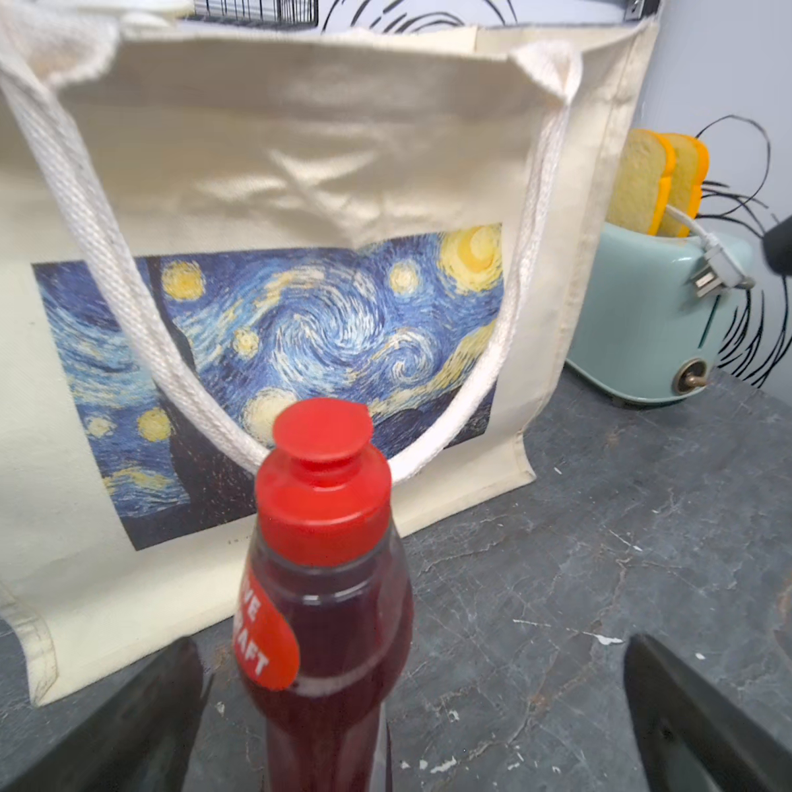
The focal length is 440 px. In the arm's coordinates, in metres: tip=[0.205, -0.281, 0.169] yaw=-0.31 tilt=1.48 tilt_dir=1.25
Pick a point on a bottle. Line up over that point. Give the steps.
Bottle: at (320, 636)
Spot straight below the gripper: (402, 704)
Error right in the picture: about -0.019 m
Error up in the picture: about 0.001 m
Picture right, in the arm's axes = (cos(yaw), sin(yaw)) = (cos(-0.31), sin(-0.31)) = (0.952, -0.305)
Picture up, in the arm's axes = (-sin(yaw), cos(yaw)) = (0.305, 0.952)
Move = error right * picture right + error up * picture up = -0.019 * (0.952, -0.305) + 0.001 * (0.305, 0.952) = (-0.018, 0.007) m
New position = tip + move = (0.205, -0.281) + (-0.018, 0.007) = (0.187, -0.274) m
Distance to move = sqrt((-0.018)^2 + 0.007^2) = 0.019 m
Lined up before moving (within 0.02 m)? 0.019 < 0.02, so yes
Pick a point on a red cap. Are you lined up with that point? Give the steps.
Red cap: at (325, 482)
Spot straight below the gripper: (402, 704)
Error right in the picture: about -0.020 m
Error up in the picture: about 0.011 m
Picture right, in the arm's axes = (cos(yaw), sin(yaw)) = (cos(-0.31), sin(-0.31)) = (0.952, -0.305)
Picture up, in the arm's axes = (-sin(yaw), cos(yaw)) = (0.305, 0.952)
Move = error right * picture right + error up * picture up = -0.020 * (0.952, -0.305) + 0.011 * (0.305, 0.952) = (-0.016, 0.017) m
New position = tip + move = (0.205, -0.281) + (-0.016, 0.017) = (0.189, -0.264) m
Distance to move = sqrt((-0.016)^2 + 0.017^2) = 0.023 m
Lined up (within 0.02 m)? 0.023 >= 0.02, so no
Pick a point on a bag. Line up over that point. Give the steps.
Bag: at (356, 191)
Spot straight below the gripper: (402, 704)
Error right in the picture: about -0.031 m
Error up in the picture: about 0.161 m
Picture right, in the arm's axes = (cos(yaw), sin(yaw)) = (cos(-0.31), sin(-0.31)) = (0.952, -0.305)
Picture up, in the arm's axes = (-sin(yaw), cos(yaw)) = (0.305, 0.952)
Move = error right * picture right + error up * picture up = -0.031 * (0.952, -0.305) + 0.161 * (0.305, 0.952) = (0.020, 0.163) m
New position = tip + move = (0.205, -0.281) + (0.020, 0.163) = (0.225, -0.118) m
Distance to move = sqrt(0.020^2 + 0.163^2) = 0.164 m
Lined up before moving (within 0.02 m)? 0.164 >= 0.02, so no
